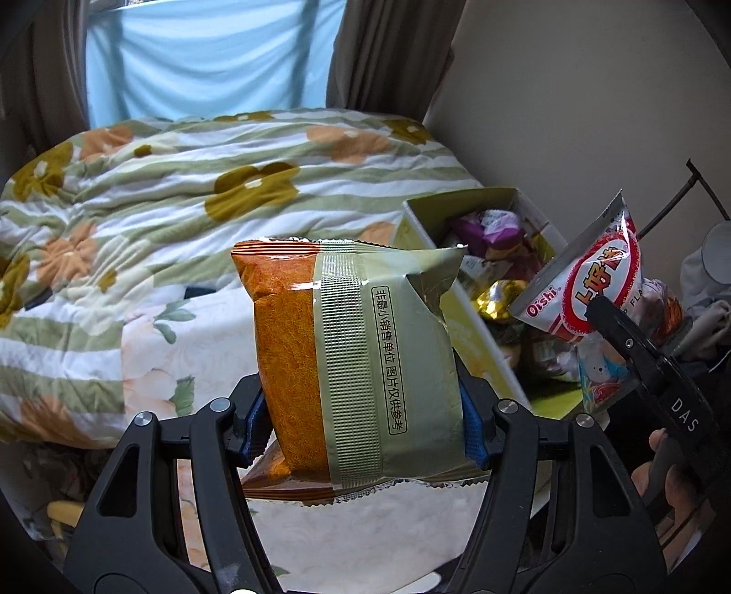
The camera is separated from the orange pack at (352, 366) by 7.9 cm.
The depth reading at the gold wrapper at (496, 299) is 30.3 cm.
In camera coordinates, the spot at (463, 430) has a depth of 7.8 cm.
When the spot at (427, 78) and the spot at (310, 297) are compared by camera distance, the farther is the spot at (427, 78).
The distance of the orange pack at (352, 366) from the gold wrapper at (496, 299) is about 27.3 cm.
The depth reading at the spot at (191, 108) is 99.6 cm.
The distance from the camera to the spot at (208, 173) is 70.1 cm.
